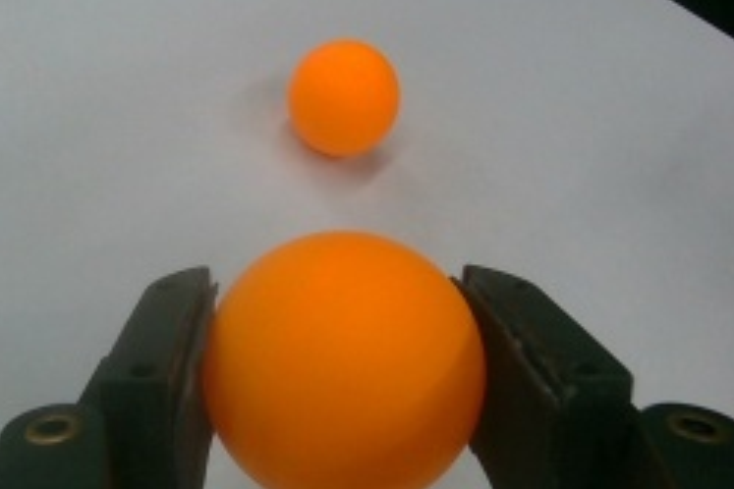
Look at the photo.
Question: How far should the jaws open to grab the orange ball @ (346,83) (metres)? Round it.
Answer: about 0.04 metres

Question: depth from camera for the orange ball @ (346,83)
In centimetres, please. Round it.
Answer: about 21 centimetres

